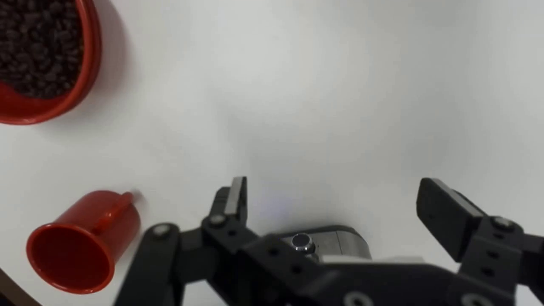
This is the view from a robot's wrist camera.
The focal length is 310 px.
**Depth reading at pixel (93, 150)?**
I'd say 37.0 centimeters.

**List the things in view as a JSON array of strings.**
["red bowl", "dark brown beans", "red mug", "black gripper", "grey object with a shiny round metal part", "white surface"]

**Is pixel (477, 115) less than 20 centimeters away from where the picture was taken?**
no

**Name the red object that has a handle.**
a mug

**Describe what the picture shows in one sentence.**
A black gripper is over a white surface with a red mug lying on its side, a red bowl of dark beans, and a partly hidden grey object.

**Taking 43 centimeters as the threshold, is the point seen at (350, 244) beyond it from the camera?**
no

